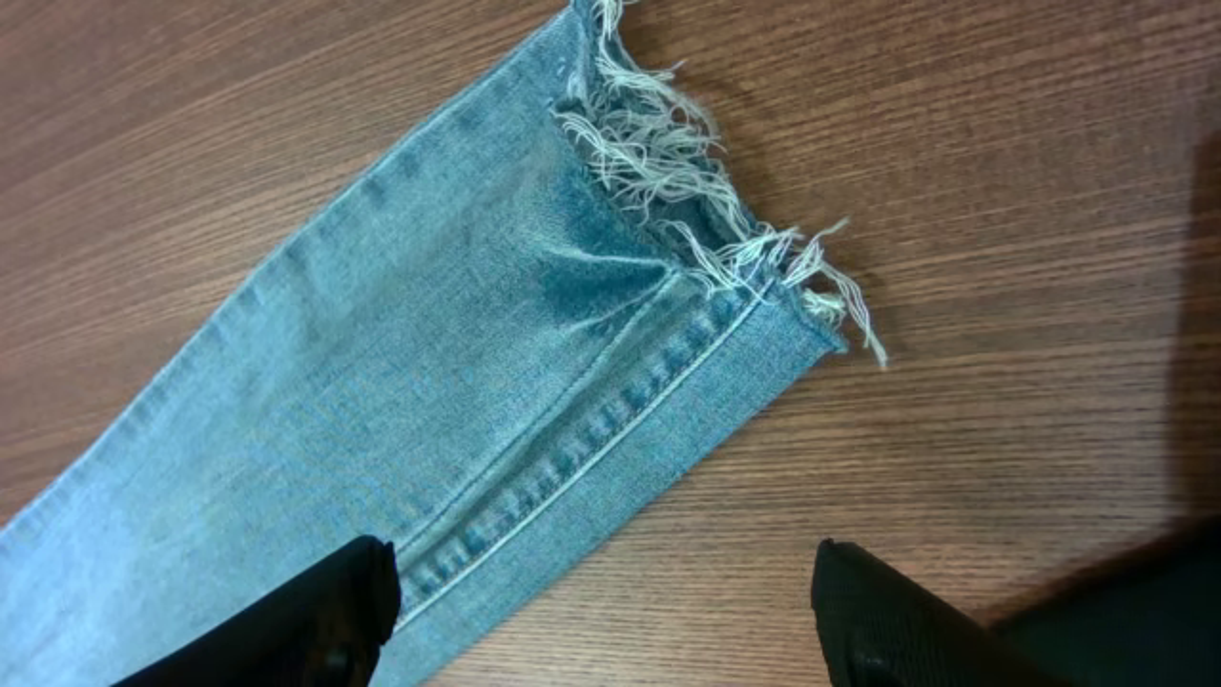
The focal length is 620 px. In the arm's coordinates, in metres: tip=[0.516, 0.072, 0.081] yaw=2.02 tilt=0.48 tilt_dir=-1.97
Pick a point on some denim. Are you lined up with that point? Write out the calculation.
Denim: pixel (519, 327)
Where the gripper would land: (708, 441)
Gap right in the picture ≈ -0.060 m
Gap up in the picture ≈ 0.031 m
Picture right, in the arm's axes = (cos(yaw), sin(yaw)) = (cos(2.02), sin(2.02)) = (-0.434, 0.901)
Picture up, in the arm's axes = (-sin(yaw), cos(yaw)) = (-0.901, -0.434)
Move = gap right × picture right + gap up × picture up = -0.060 × (-0.434, 0.901) + 0.031 × (-0.901, -0.434) = (-0.002, -0.068) m
Target = tip + move = (0.516, 0.072) + (-0.002, -0.068) = (0.514, 0.004) m
Length of the move = √((-0.002)² + (-0.068)²) = 0.068 m
Lined up (within 0.02 m)? 0.068 ≥ 0.02, so no
